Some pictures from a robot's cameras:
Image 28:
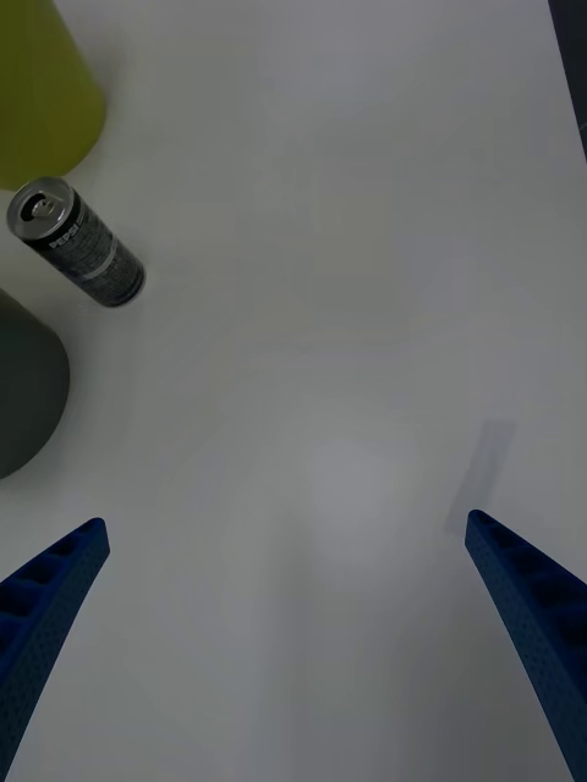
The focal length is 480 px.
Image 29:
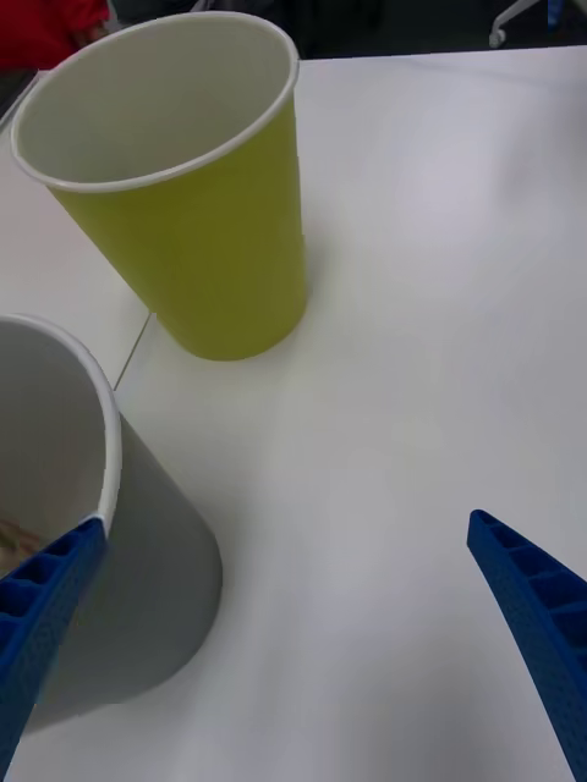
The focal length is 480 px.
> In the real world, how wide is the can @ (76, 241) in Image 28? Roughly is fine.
5 centimetres.
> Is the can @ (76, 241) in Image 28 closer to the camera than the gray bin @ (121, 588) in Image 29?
Nope.
